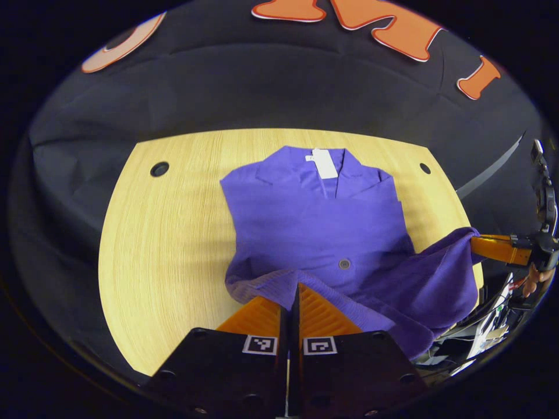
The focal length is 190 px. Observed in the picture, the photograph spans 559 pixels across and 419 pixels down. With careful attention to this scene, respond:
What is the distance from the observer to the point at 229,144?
479 millimetres

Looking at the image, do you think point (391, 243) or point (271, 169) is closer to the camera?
point (391, 243)

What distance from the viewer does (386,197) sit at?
1.362 ft

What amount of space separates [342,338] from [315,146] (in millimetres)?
522

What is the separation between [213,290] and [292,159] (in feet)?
1.242

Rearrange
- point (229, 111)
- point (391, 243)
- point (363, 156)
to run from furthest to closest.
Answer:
point (363, 156) → point (229, 111) → point (391, 243)

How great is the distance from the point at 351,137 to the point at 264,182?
0.373m

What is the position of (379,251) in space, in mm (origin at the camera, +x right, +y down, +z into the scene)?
(212, 101, 343)

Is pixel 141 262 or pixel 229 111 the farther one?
pixel 229 111

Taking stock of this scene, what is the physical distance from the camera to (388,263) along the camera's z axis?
0.331m

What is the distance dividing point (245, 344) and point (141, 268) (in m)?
0.364

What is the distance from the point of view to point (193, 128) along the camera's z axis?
446 mm

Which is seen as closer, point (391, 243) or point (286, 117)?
point (391, 243)

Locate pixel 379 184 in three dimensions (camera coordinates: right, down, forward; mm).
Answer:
(266, -78, 439)

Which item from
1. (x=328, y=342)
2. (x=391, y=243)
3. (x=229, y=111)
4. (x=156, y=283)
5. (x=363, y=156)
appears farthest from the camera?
(x=363, y=156)

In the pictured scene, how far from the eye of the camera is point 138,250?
1.016 feet

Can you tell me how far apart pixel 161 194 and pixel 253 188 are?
23.1 centimetres

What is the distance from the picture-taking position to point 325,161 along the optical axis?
463 mm

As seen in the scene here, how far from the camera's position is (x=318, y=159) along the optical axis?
18.25 inches

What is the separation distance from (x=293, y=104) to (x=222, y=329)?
1.679 feet

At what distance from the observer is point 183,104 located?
344 millimetres

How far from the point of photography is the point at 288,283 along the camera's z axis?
0.145 meters

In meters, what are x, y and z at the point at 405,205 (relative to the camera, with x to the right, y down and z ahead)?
(0.349, -0.016, 0.431)
